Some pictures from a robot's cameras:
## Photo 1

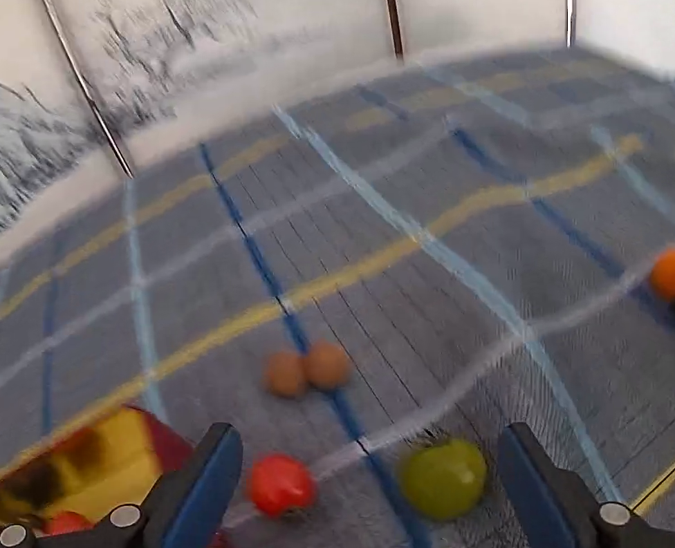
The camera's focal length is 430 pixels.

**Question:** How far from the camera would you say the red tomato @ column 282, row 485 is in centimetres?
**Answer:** Approximately 17.2 cm

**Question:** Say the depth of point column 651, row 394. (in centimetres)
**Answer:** Approximately 17.8 cm

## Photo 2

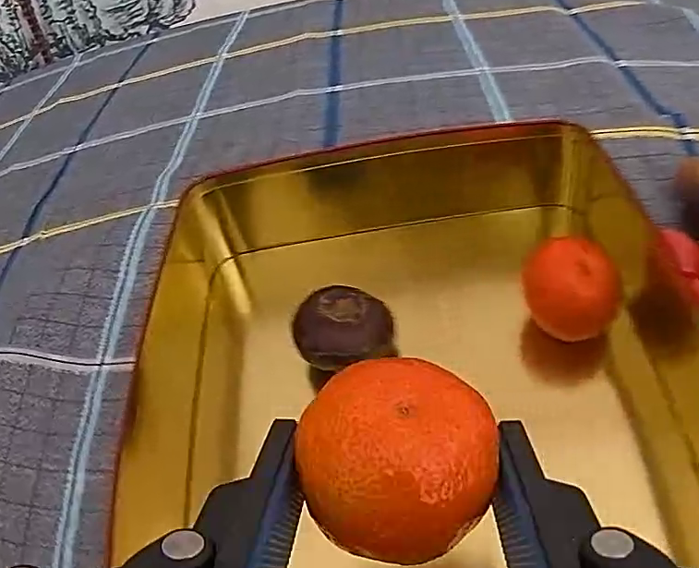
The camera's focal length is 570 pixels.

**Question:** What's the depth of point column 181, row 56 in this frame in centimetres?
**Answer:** Approximately 49.4 cm

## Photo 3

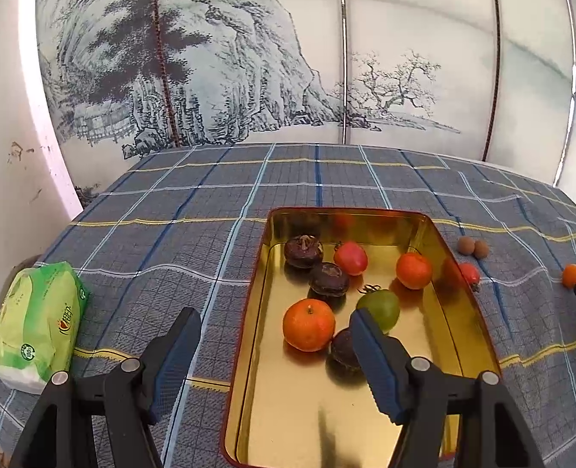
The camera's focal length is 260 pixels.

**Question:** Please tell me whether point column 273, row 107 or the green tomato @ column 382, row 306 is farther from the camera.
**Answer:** Point column 273, row 107

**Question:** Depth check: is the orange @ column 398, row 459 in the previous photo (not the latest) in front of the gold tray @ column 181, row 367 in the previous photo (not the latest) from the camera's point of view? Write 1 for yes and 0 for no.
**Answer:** 1

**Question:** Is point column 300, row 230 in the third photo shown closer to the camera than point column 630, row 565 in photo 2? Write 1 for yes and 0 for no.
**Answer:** 0

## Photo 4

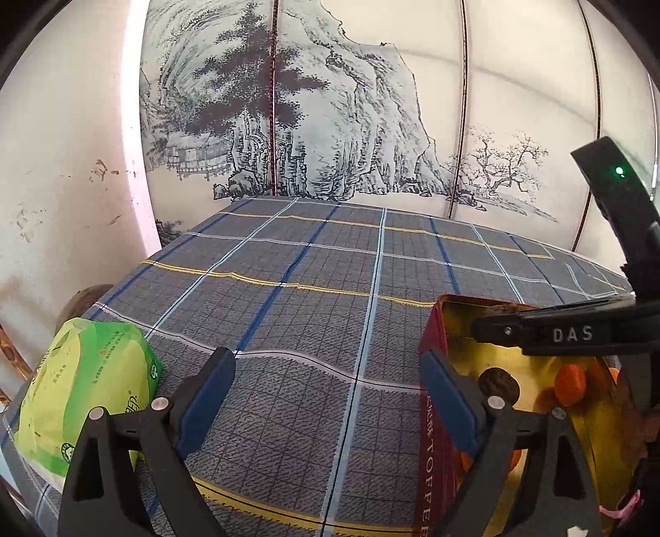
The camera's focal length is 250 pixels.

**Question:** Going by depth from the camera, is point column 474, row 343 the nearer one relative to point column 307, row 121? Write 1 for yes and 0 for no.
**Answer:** 1

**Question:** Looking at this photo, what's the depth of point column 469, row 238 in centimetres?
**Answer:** Approximately 43.7 cm

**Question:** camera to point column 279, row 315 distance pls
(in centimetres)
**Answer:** Approximately 24.1 cm

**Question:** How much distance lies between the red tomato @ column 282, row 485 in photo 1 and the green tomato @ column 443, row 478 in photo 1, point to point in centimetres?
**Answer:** Approximately 7.1 cm

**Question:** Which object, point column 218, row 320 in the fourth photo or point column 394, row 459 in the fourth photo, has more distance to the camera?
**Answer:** Point column 218, row 320 in the fourth photo

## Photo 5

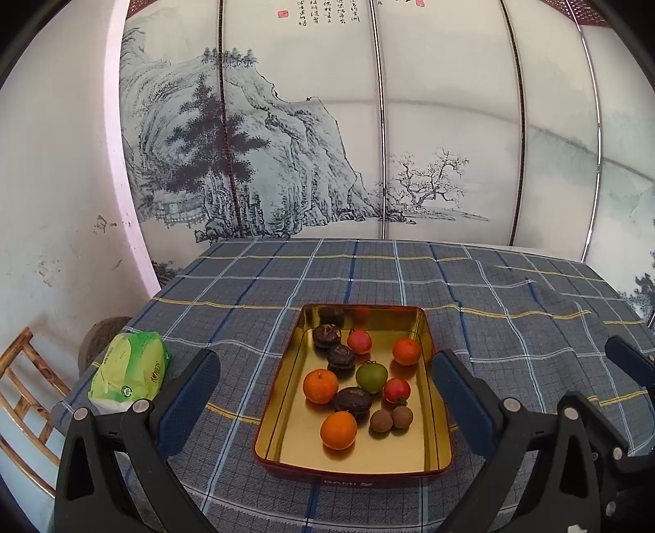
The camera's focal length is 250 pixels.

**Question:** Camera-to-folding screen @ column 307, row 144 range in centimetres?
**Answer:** Approximately 69.9 cm

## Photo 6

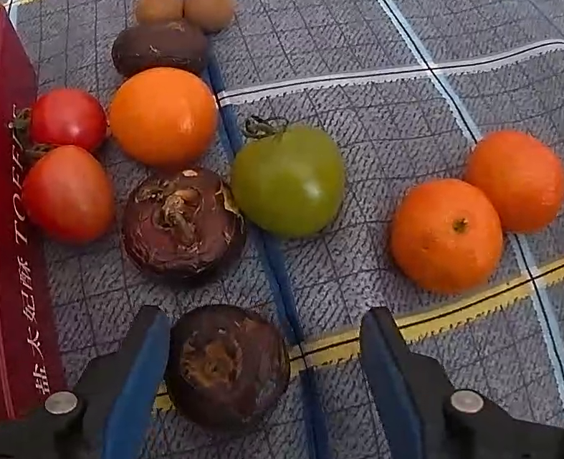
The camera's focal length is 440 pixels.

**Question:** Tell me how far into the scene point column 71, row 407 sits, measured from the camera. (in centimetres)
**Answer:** Approximately 7.4 cm

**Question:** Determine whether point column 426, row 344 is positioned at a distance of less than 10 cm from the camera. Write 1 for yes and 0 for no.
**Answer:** 0

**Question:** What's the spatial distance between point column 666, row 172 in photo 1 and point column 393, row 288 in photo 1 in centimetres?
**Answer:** Approximately 27.9 cm

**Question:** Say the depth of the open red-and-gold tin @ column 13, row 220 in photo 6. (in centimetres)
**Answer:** Approximately 12.4 cm

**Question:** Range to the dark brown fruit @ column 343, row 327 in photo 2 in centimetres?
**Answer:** Approximately 20.5 cm

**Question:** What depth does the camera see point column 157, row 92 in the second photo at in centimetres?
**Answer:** Approximately 44.5 cm

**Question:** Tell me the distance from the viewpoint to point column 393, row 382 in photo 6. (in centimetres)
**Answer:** Approximately 8.9 cm

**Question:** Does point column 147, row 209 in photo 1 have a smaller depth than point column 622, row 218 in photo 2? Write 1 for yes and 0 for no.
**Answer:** 0

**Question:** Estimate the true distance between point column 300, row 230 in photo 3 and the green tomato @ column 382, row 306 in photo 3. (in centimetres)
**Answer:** Approximately 12.7 cm

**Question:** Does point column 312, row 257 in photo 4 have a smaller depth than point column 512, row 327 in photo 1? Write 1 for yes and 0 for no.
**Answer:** 0

